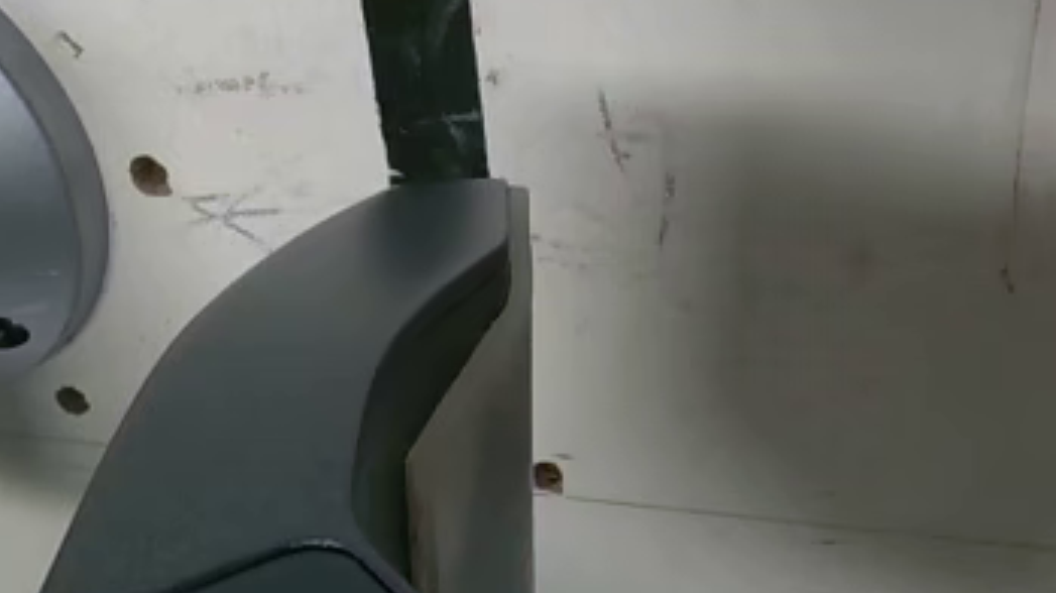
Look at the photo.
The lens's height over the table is twenty centimetres.
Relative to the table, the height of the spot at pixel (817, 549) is zero centimetres.
